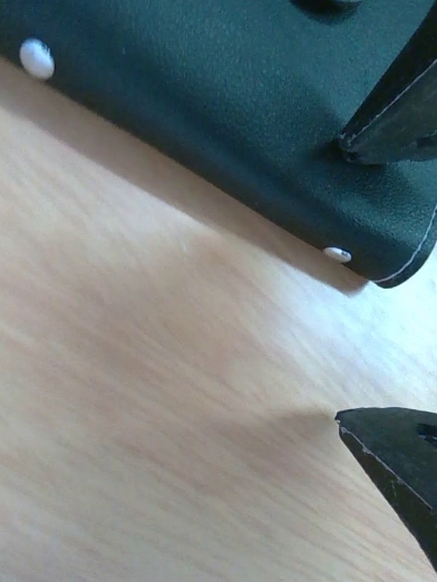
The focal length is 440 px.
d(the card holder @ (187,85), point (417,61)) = 0.04 metres.
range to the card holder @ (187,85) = 0.08 metres.
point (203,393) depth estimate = 0.09 metres.
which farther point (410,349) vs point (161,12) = Point (410,349).
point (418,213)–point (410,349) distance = 0.04 metres.
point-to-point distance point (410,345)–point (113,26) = 0.10 metres.
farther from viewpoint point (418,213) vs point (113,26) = Point (418,213).
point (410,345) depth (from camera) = 0.11 metres.
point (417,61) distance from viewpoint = 0.06 metres.
